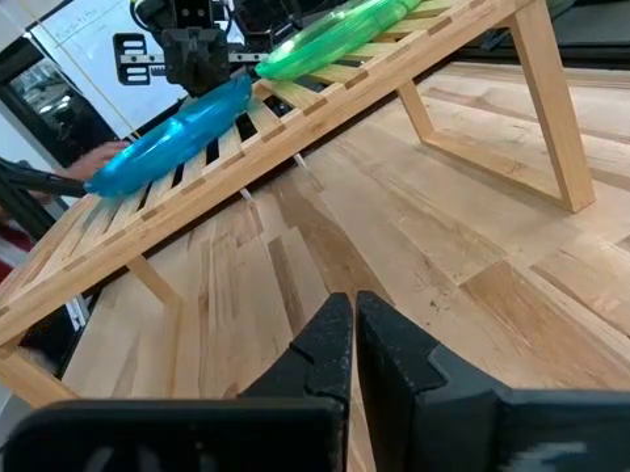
The spot at pixel x=418, y=209 lies at roughly four hundred twenty-three millimetres from the camera.
Measured from the camera, the farther of the spot at pixel x=231, y=283 and the spot at pixel x=152, y=298 is the spot at pixel x=152, y=298.
The spot at pixel x=582, y=314 lies at roughly two hundred forty-six millimetres from the camera.
Between the spot at pixel x=127, y=207 and the spot at pixel x=352, y=257, the nearer to the camera turns out to be the spot at pixel x=127, y=207.
Measured from the camera, the spot at pixel x=386, y=46 is two hundred fifty-four millimetres away.
